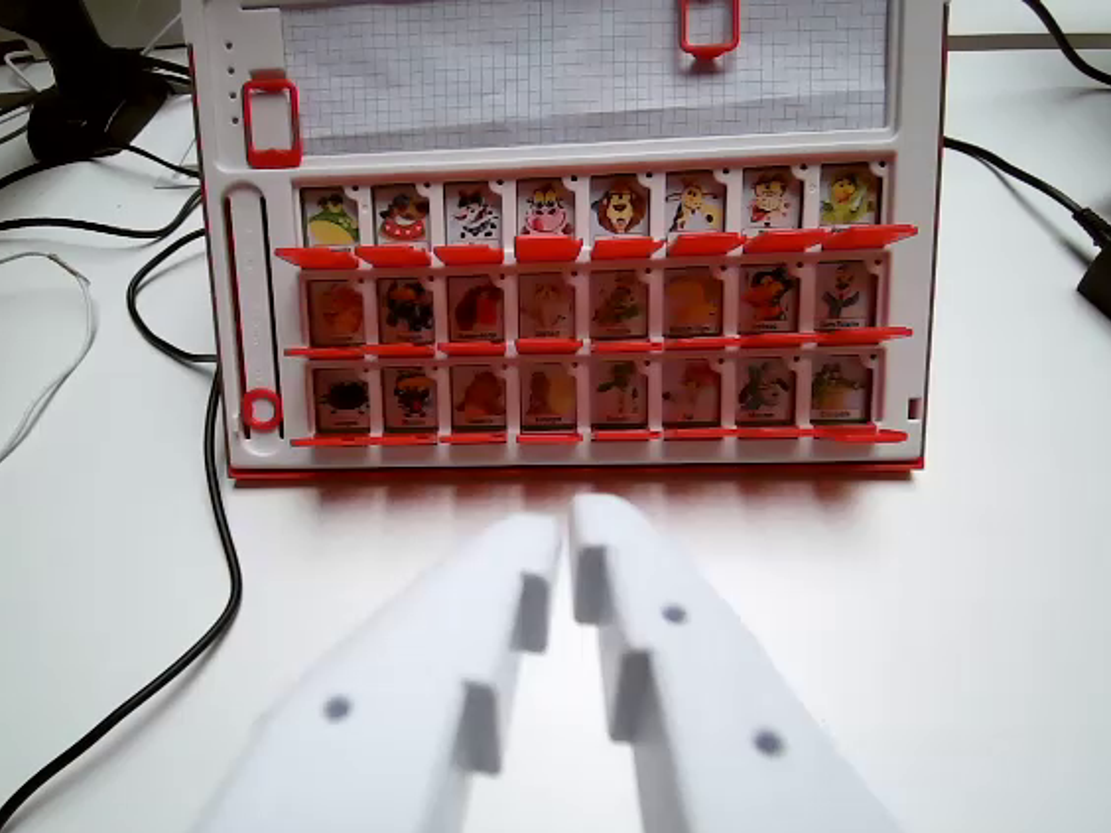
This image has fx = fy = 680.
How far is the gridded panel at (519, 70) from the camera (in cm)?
27.6
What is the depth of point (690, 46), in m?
0.276
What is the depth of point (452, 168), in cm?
28.6
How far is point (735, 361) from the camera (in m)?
0.300
